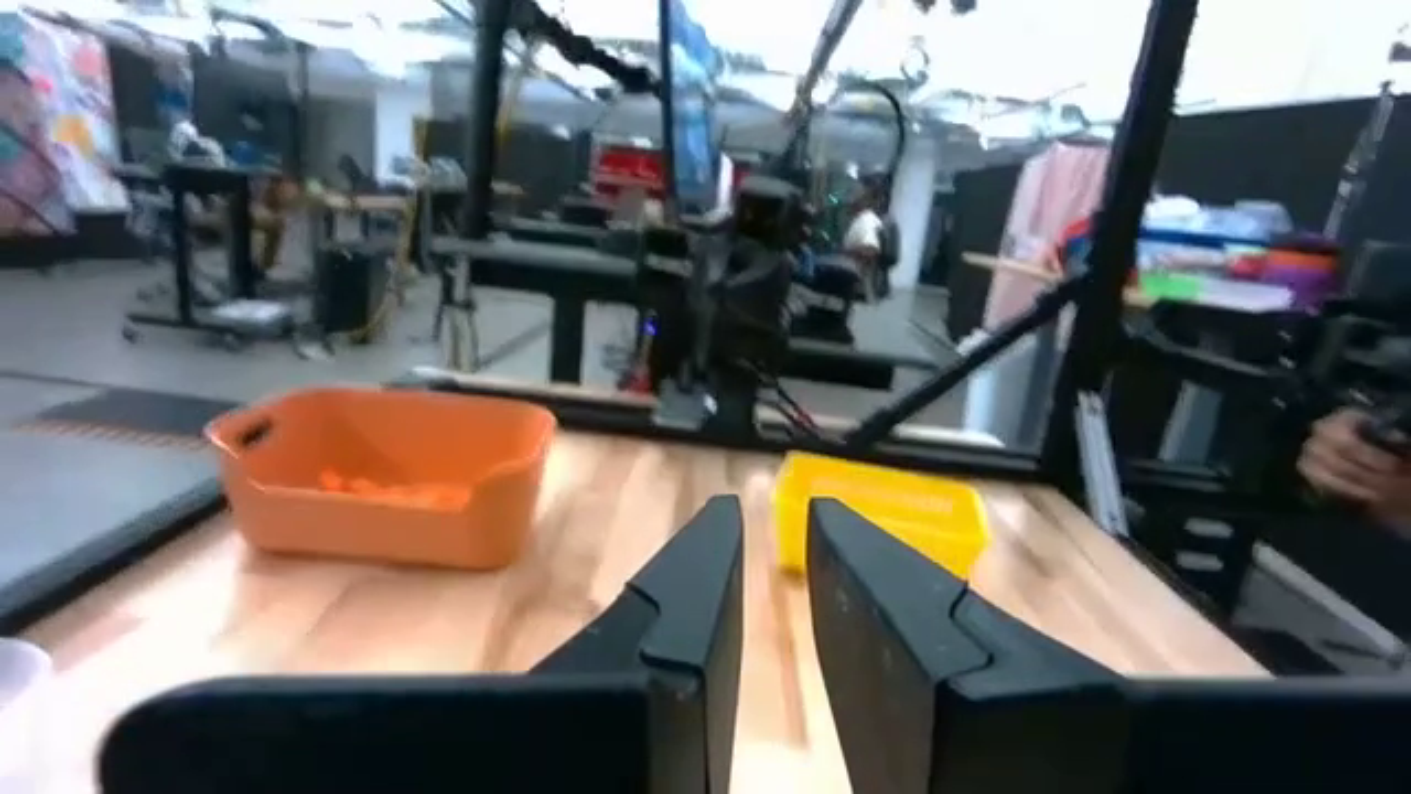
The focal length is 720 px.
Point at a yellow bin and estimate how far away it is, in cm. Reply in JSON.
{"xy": [929, 508], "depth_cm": 58.1}
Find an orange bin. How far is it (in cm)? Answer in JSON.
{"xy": [389, 475], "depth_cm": 56.7}
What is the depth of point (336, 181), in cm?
453.2
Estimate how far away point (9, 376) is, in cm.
306.3
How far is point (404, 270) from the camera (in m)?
4.85
